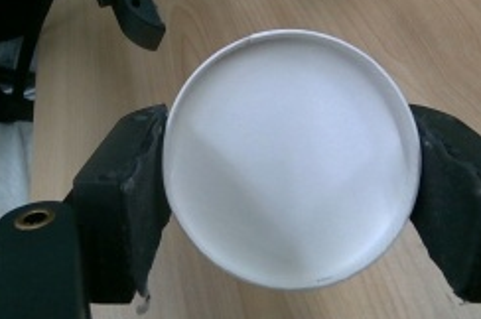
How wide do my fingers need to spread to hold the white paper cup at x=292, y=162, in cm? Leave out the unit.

5.1

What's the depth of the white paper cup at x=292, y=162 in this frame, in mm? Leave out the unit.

89

